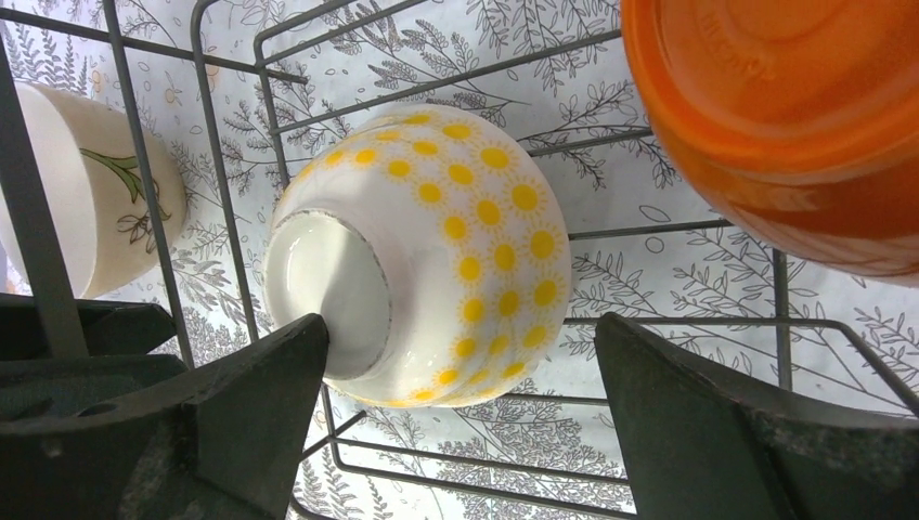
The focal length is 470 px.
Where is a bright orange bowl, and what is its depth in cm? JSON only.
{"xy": [776, 80], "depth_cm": 6.8}
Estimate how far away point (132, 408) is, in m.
0.07
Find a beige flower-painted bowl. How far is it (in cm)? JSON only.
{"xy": [78, 130], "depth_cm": 22.0}
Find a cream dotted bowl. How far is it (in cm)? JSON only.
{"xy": [419, 251], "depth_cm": 12.9}
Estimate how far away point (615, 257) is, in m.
0.18
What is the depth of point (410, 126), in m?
0.15
